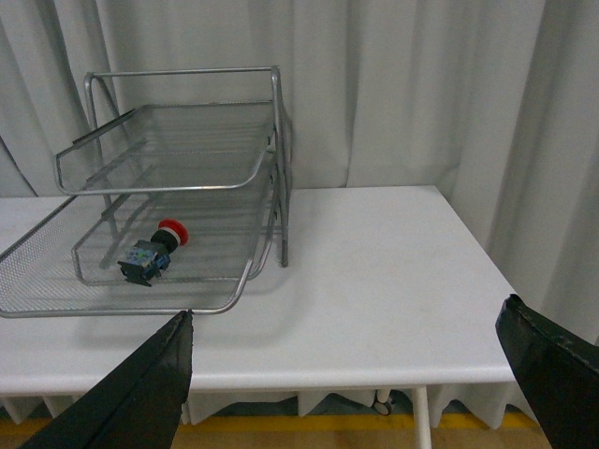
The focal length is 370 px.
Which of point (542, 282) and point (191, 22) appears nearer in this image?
point (191, 22)

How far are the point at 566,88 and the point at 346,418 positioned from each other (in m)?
0.93

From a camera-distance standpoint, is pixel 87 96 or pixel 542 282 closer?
pixel 87 96

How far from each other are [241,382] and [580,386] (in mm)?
368

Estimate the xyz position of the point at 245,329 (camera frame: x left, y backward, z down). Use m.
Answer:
(0.066, -0.454, 0.123)

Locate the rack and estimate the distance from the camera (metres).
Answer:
(233,294), 0.370 metres

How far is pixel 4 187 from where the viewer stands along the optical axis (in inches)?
30.69

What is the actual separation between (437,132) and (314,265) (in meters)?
0.38

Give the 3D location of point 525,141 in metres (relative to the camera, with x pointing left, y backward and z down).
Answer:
(-0.423, -0.692, -0.164)

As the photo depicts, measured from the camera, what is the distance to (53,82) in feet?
2.12

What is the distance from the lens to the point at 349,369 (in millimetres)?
401

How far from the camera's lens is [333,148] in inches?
28.84

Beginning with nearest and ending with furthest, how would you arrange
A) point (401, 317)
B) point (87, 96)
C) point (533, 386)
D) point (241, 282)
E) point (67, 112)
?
1. point (533, 386)
2. point (241, 282)
3. point (401, 317)
4. point (87, 96)
5. point (67, 112)

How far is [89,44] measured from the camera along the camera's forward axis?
24.01 inches

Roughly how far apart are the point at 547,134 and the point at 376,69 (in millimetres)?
337

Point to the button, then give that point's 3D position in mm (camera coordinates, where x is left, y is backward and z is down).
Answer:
(153, 253), at (154, -391, 25)

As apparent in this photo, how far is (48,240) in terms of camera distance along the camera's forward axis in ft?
1.42

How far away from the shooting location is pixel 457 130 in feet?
2.32

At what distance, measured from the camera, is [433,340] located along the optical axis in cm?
43.1
